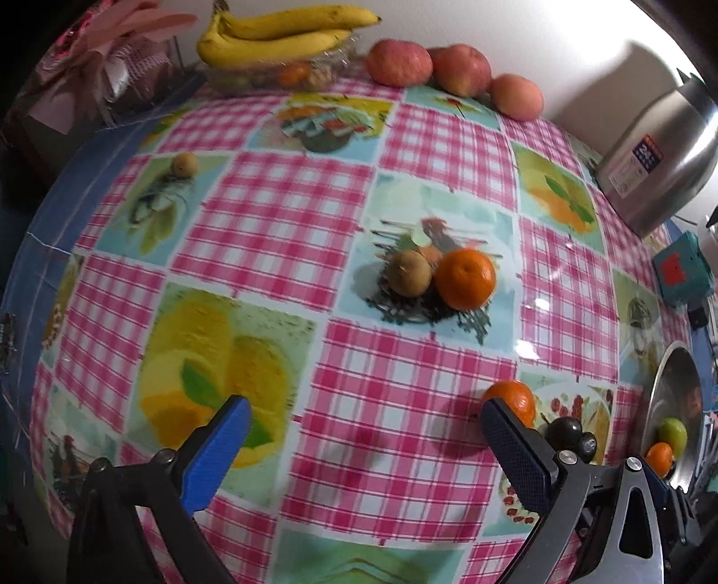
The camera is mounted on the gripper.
Query: I'm curious how wide the small brown fruit seen at (407,268) is. Round it.
Result: roughly 1 inch
Query: What is the distance between the camera and the small brown fruit seen at (407,268)? Round it.
Result: roughly 6 inches
